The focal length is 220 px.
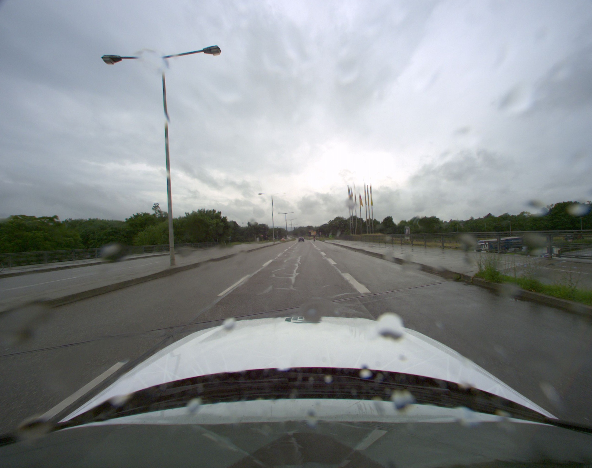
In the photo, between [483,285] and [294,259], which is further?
[294,259]

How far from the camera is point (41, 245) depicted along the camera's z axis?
168 feet

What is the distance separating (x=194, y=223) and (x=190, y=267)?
133 feet

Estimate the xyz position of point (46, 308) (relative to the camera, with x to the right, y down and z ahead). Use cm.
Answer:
(-550, 161, 480)

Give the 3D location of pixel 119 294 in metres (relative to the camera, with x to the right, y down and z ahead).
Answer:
(-4.78, 1.62, 5.87)

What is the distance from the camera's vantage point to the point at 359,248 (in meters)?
20.5

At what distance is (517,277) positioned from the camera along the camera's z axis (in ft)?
17.9

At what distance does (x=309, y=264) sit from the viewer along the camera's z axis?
11.3 meters

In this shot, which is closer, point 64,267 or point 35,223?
point 64,267

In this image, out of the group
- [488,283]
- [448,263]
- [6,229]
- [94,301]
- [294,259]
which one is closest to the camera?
[94,301]

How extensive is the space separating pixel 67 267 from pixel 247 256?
13.4 m

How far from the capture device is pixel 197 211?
58.0 meters

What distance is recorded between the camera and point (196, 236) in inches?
1944

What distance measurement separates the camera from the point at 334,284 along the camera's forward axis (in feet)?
21.2

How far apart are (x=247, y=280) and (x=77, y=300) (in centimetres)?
416

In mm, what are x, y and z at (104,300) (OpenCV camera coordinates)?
(-4737, 1622, 5364)

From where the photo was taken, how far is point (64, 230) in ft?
193

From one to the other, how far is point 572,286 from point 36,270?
2520 cm

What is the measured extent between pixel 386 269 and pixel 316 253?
30.8 feet

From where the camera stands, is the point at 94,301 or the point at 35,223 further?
the point at 35,223

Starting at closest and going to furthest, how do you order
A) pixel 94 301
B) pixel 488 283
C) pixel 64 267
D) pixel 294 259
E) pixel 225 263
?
1. pixel 94 301
2. pixel 488 283
3. pixel 225 263
4. pixel 294 259
5. pixel 64 267

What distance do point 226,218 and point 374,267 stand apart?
5668 centimetres

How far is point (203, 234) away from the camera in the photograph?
49033mm
